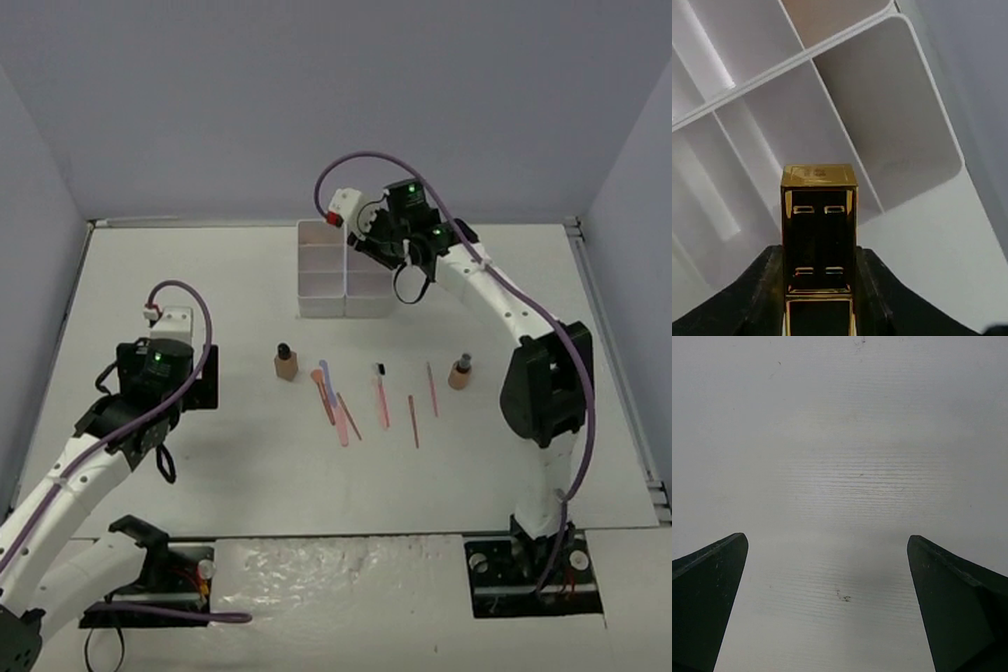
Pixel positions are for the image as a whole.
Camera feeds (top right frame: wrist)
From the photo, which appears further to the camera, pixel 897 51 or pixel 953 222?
pixel 953 222

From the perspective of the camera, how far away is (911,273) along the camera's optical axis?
1.326 ft

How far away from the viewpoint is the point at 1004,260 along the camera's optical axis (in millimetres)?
466

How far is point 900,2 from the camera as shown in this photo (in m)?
0.410

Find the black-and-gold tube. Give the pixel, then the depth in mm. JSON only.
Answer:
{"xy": [820, 275], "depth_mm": 133}

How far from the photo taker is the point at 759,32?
0.247 metres

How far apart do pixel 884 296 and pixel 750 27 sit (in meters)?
0.200

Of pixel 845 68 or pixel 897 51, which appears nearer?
pixel 897 51

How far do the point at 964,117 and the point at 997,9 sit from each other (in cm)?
11.4

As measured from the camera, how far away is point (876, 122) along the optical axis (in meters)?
0.288

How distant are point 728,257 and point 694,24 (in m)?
0.159

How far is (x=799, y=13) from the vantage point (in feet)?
0.940

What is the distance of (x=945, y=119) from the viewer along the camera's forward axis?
0.243 meters

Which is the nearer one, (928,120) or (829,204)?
(829,204)

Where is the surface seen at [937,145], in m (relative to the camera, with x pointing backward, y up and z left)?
(-0.255, 0.012, -0.055)

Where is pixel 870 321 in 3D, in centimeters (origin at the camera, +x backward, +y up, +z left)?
(-8.7, -3.0, -0.6)

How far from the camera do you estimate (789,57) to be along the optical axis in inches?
9.28

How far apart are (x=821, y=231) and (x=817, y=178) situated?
0.016m
